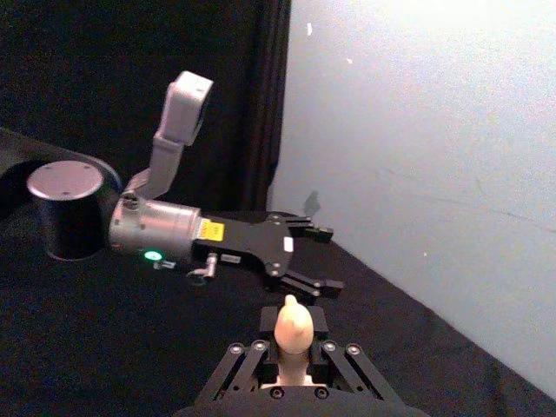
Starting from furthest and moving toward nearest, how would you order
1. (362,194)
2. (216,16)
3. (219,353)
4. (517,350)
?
1. (216,16)
2. (362,194)
3. (517,350)
4. (219,353)

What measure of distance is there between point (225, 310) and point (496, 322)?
352mm

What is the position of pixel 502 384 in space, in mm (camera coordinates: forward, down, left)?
(381, 198, -254)

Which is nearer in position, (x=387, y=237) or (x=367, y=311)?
(x=367, y=311)

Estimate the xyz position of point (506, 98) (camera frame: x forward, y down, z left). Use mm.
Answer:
(423, -138, -288)

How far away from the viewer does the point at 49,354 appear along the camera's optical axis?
0.341 meters

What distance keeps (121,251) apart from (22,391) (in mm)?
145

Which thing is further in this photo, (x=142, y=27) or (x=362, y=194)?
(x=142, y=27)

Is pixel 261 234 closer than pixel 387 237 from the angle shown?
Yes

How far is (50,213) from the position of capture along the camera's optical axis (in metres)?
0.291

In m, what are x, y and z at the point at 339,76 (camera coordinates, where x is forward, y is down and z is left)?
(0.724, -0.282, -0.134)

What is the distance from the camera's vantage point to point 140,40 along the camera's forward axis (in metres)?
0.788

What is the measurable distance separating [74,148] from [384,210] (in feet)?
2.334

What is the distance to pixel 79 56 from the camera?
749 mm

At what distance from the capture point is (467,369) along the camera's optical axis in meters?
0.398

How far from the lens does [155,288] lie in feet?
1.558

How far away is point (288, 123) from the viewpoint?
92.1cm

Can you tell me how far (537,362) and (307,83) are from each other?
2.280 ft

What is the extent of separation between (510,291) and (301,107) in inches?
24.00

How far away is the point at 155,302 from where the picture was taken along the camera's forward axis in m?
0.445

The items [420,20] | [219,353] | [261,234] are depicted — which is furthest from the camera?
[420,20]

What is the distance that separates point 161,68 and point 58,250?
64.0cm

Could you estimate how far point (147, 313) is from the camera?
1.383ft
